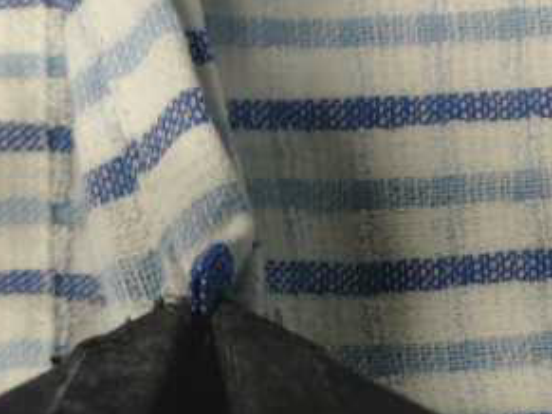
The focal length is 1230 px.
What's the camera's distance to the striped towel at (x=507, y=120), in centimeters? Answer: 21 centimeters
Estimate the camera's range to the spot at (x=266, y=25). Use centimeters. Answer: 21 centimeters
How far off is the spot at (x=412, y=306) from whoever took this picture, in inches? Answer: 8 inches
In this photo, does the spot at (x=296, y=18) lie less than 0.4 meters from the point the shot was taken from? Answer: yes
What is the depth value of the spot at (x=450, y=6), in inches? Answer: 8 inches
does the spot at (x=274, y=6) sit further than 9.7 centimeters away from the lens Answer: yes
